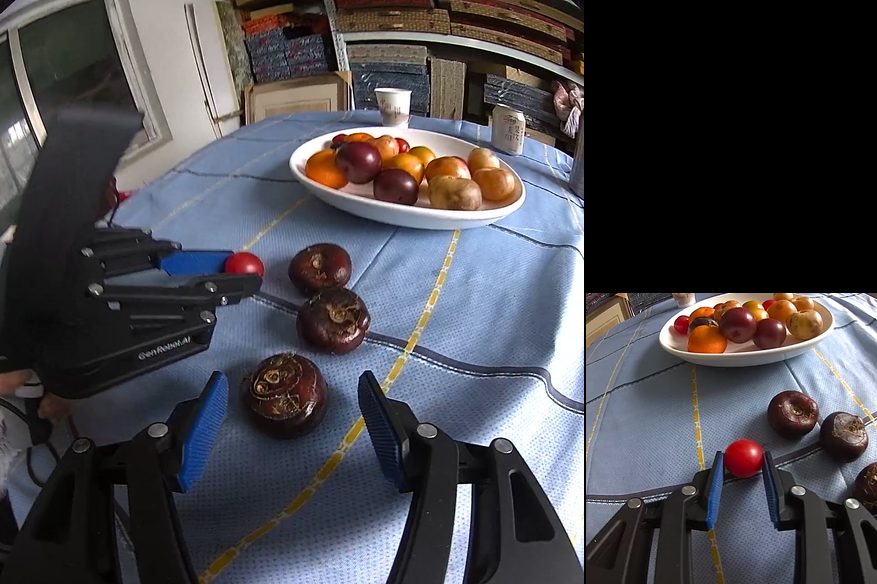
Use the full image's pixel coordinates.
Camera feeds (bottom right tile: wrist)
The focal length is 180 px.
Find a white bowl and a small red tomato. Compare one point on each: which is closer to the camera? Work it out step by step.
White bowl: at (745, 358), depth ≈ 15.7 cm
Small red tomato: at (743, 457), depth ≈ 11.0 cm
Depths: 11.0 < 15.7
Answer: small red tomato
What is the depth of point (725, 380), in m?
0.19
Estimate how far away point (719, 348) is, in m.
0.18
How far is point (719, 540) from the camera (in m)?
0.10
